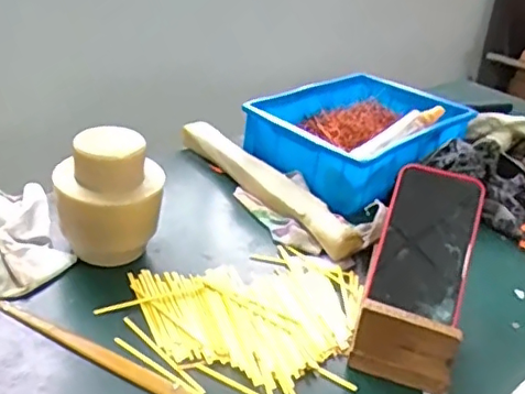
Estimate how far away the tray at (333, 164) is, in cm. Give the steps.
Edge pixels: (243, 147), (476, 113)
True span ≈ 33.3 cm
Apparent span = √((476 − 243)² + (147 − 113)²) = 235 px
Focal length ≈ 620 px
Depth = focal length × true span / apparent span = 620 × 33.3 / 235 = 87.9 cm
